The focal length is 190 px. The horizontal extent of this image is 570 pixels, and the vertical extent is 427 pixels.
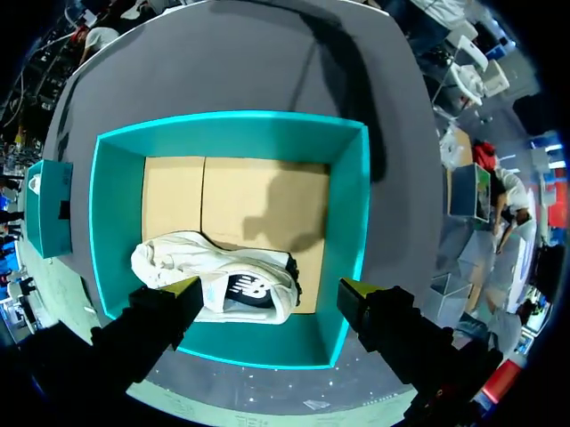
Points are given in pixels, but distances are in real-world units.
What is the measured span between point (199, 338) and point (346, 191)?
29.2 cm

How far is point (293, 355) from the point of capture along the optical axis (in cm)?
20.4

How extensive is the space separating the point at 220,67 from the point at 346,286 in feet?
1.45

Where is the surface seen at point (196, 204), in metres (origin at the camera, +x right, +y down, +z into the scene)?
(-0.144, -0.015, 0.306)

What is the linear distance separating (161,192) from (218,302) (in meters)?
0.23

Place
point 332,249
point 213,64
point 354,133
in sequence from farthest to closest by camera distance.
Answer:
point 213,64, point 332,249, point 354,133

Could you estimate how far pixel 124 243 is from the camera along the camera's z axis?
25.7 centimetres

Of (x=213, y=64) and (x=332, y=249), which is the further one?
(x=213, y=64)

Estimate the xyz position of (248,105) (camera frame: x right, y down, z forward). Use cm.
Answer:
(-5.6, -19.9, 30.5)

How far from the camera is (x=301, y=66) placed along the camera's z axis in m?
0.30

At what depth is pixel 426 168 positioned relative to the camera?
1.002 feet

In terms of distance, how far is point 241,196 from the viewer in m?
0.31

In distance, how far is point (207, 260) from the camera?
231 mm

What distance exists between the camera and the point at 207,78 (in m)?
0.30

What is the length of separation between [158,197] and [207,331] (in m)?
0.26

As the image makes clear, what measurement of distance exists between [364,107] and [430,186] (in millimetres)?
219

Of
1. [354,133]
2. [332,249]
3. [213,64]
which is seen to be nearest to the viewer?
[354,133]

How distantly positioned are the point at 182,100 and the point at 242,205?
263 mm

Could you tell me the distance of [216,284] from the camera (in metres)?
0.21

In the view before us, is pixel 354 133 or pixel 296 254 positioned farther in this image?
pixel 296 254

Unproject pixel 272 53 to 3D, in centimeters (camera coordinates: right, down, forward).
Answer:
(-1.3, -34.4, 29.9)

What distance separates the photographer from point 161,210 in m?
0.31

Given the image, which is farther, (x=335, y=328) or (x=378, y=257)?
(x=378, y=257)
